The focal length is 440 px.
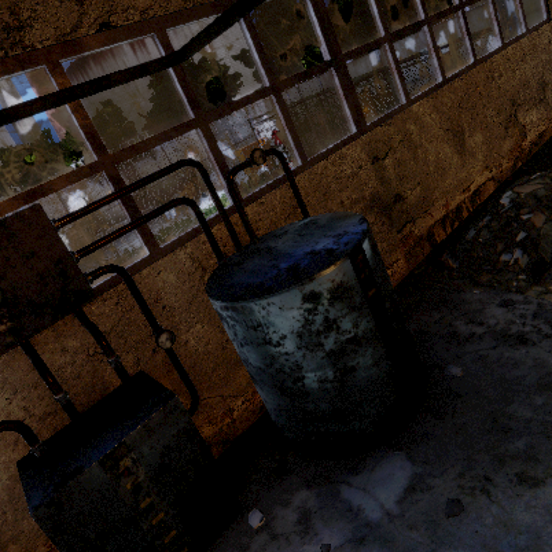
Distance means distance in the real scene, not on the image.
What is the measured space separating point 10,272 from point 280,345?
2.57 metres

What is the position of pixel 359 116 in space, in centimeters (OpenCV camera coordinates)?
(136, -265, 699)

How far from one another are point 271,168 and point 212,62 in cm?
1871

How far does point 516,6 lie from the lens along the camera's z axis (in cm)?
993

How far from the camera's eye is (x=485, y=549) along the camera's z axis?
12.0ft

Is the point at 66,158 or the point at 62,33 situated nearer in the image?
the point at 62,33

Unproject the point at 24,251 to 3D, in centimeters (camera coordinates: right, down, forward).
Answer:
(-228, -24, 398)

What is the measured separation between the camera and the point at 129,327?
16.5 feet

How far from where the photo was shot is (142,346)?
202 inches

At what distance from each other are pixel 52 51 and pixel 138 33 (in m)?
0.98

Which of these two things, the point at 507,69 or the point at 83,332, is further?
the point at 507,69

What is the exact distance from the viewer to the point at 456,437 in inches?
182

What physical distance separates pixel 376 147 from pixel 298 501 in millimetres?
5334

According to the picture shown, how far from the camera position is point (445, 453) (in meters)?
4.52

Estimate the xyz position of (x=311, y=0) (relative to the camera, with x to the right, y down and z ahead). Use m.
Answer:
(0.53, -4.15, 6.24)

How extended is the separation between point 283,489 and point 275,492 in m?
0.10

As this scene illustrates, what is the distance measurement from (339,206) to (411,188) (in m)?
1.83

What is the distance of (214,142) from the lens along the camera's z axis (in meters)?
5.51

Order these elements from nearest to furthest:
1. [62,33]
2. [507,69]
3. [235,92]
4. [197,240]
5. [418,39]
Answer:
1. [62,33]
2. [197,240]
3. [507,69]
4. [418,39]
5. [235,92]

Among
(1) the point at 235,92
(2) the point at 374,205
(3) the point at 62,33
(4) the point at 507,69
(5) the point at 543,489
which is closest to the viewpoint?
(5) the point at 543,489

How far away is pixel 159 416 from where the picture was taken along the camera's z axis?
4257mm

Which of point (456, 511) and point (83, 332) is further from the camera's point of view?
point (83, 332)

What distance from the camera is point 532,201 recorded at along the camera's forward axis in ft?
22.5
